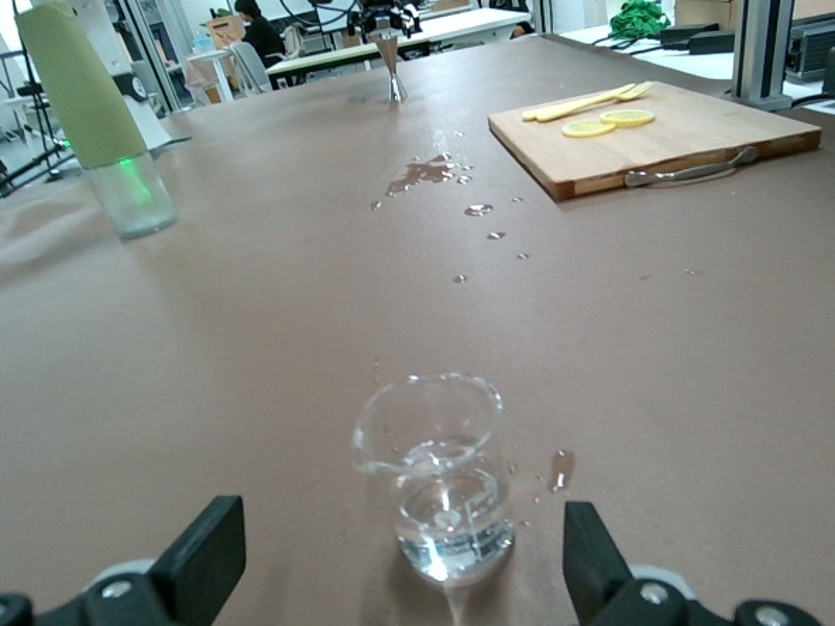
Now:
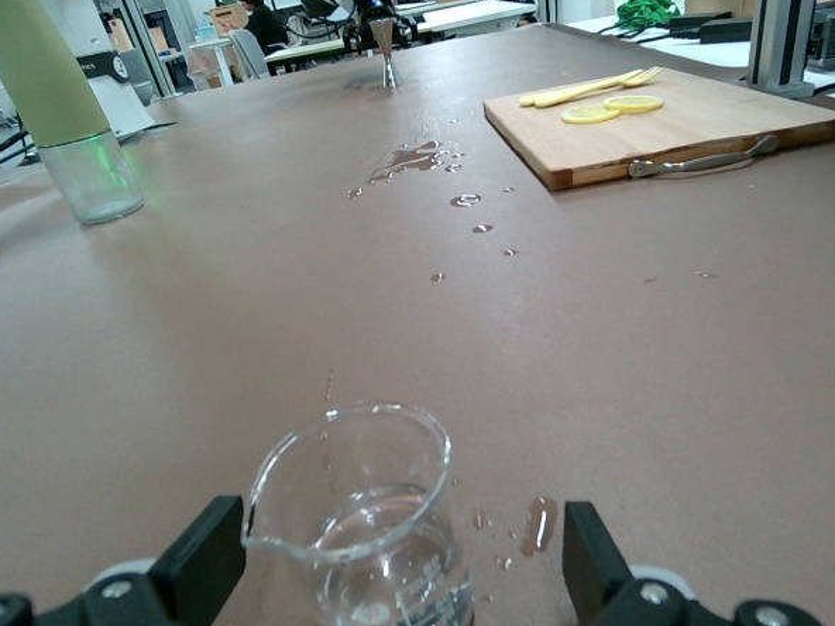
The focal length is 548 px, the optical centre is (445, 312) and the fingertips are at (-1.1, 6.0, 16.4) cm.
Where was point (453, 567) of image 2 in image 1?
[497, 499]
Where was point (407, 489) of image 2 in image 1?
[464, 440]
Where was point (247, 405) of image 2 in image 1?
[306, 388]
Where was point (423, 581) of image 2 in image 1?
[484, 494]
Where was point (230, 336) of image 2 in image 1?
[280, 333]
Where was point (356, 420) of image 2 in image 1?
[429, 385]
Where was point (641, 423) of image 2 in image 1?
[640, 393]
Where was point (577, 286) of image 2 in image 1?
[583, 284]
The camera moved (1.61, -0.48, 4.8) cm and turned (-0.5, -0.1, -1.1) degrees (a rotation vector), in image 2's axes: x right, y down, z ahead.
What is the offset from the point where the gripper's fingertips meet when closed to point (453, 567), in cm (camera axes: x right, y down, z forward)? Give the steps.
In image 1: (497, 499)
Lens distortion: small
With the camera's turn undone = (497, 499) rotated by (0.5, 0.1, 1.1) degrees = (494, 495)
Parallax in y = 495 - 567 = -72 px
Pixels from centre = 495 - 312 = 183 px
Depth = (focal length * move down - pixels from centre * move ahead) / parallax = (548 * (-0.48) - 183 * 4.8) / (-72) = (-263.04 - 878.4) / (-72) = -1141.44 / (-72) = 15.9 cm
Right of the camera = (x - centre x) * depth / focal length = (453 - 445) * 15.9 / 548 = 0.2 cm
Down from the camera = (y - centre y) * depth / focal length = (567 - 312) * 15.9 / 548 = 7.4 cm
From the fingertips = (right, down, depth) - fingertips = (0.2, 7.4, 15.9) - (-1.1, 6.0, 16.4) = (1.3, 1.4, -0.5) cm
Between the fingers? maybe
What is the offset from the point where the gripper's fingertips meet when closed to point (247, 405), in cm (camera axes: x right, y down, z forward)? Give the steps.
In image 1: (306, 388)
Lens distortion: small
With the camera's turn undone = (306, 388) rotated by (0.5, 0.1, 1.1) degrees = (306, 380)
Parallax in x = 306 - 247 = 59 px
Pixels from centre = 306 - 445 = -139 px
Depth = (focal length * move right - pixels from centre * move ahead) / parallax = (548 * 1.61 - (-139) * 4.8) / 59 = (882.28 - (-667.2)) / 59 = 1549.48 / 59 = 26.3 cm
Right of the camera = (x - centre x) * depth / focal length = (247 - 445) * 26.3 / 548 = -9.5 cm
Down from the camera = (y - centre y) * depth / focal length = (405 - 312) * 26.3 / 548 = 4.5 cm
From the fingertips = (right, down, depth) - fingertips = (-9.5, 4.5, 26.3) - (-1.1, 6.0, 16.4) = (-8.4, -1.5, 9.9) cm
Between the fingers? no
